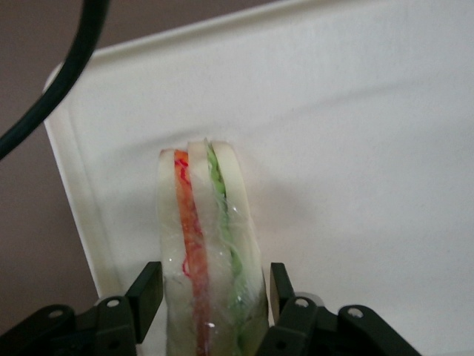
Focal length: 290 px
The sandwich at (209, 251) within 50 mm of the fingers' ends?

Yes

